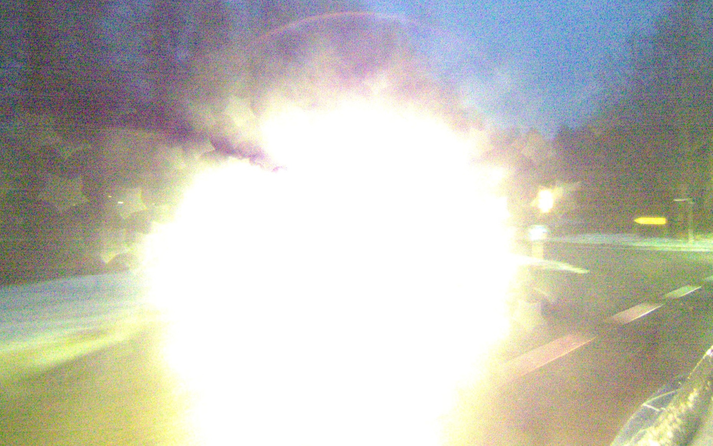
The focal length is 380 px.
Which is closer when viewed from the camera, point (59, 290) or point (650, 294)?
point (59, 290)

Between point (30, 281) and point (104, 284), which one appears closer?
point (104, 284)

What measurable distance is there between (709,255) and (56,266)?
23345 mm

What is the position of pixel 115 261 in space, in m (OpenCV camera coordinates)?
(-8.23, 1.27, 12.87)

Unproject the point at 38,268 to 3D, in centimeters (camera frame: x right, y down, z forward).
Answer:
(-910, 126, 1074)

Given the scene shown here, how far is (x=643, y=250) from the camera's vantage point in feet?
58.7

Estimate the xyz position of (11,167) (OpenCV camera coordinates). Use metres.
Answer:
(-10.21, -1.57, 11.04)

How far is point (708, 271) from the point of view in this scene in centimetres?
1047

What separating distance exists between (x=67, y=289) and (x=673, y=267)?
1520 centimetres

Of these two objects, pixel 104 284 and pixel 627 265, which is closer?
pixel 104 284

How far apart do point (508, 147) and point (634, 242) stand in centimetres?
4186

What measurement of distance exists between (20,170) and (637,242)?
27.5m

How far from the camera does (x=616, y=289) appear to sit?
7996mm

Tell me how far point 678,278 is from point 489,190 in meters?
48.1

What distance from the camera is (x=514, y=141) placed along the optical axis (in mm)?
59605

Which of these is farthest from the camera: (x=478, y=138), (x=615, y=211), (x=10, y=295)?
(x=478, y=138)

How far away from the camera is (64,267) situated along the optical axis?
36.9 ft

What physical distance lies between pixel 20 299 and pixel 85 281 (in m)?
2.35

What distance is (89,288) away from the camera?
676 cm

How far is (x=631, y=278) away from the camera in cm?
948

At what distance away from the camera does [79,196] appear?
1335cm

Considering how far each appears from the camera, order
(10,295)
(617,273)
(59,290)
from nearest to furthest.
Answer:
(10,295), (59,290), (617,273)

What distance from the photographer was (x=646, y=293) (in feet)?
24.8
